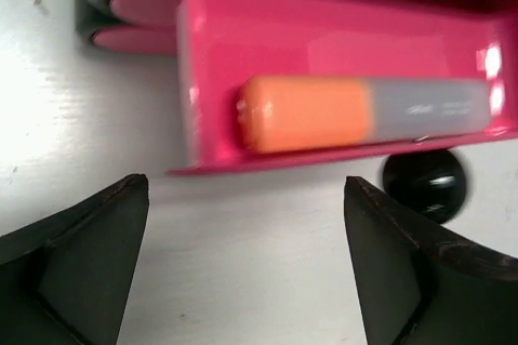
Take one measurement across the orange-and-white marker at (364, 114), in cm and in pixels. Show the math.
Real size ≈ 2.2 cm
Endpoints: (364, 78), (364, 144)
Apparent size = 144 − 78 = 66 px
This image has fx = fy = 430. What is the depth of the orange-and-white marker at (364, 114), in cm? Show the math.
Depth = focal length × real size ÷ apparent size = 430 × 2.2 ÷ 66 = 14.3 cm
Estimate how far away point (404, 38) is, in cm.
17.6
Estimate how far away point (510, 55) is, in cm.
19.9
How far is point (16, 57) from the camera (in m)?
0.227
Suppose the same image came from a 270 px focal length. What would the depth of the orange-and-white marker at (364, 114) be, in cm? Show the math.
Depth = focal length × real size ÷ apparent size = 270 × 2.2 ÷ 66 = 9.0 cm
